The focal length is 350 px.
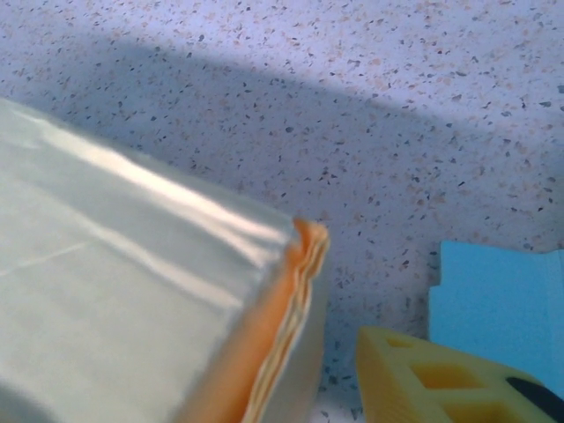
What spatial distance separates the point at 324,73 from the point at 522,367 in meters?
0.138

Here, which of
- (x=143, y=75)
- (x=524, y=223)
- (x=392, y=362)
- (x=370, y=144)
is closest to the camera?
(x=392, y=362)

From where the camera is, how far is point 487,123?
0.449 feet

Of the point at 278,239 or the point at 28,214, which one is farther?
the point at 28,214

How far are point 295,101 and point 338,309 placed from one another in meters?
0.095

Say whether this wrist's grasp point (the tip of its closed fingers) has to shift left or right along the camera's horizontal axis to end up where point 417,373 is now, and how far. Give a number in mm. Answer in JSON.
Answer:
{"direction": "right", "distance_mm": 26}

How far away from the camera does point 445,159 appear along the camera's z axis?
0.449 ft

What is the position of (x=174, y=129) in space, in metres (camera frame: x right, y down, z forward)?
(-0.055, -0.043, 0.174)

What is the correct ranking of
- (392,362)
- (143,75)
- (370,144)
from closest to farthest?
(392,362) < (370,144) < (143,75)

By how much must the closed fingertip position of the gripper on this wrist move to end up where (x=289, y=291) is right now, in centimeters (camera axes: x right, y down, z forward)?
(0.1, -0.6, 3.6)

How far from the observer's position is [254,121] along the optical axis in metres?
0.164

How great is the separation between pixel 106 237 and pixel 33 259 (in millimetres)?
34

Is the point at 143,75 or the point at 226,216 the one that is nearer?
the point at 226,216

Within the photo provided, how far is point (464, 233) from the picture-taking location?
0.128m

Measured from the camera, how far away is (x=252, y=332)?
12.4 cm

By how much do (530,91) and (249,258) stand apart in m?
0.130

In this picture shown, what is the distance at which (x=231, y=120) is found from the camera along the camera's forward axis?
0.167m

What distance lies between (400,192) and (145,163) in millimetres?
118

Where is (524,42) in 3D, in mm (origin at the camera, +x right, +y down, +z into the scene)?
(101, -72, 143)

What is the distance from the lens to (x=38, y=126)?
18.7 centimetres

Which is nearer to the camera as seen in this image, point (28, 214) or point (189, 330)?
point (189, 330)

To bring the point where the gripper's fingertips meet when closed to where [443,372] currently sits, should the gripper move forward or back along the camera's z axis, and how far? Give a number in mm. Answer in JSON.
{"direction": "back", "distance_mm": 22}

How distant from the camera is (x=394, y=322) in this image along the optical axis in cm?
12.5

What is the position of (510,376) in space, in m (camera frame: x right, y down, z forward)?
(0.042, 0.030, 0.063)

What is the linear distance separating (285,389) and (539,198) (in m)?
0.114

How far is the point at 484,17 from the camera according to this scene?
150 mm

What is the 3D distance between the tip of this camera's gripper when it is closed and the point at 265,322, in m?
0.034
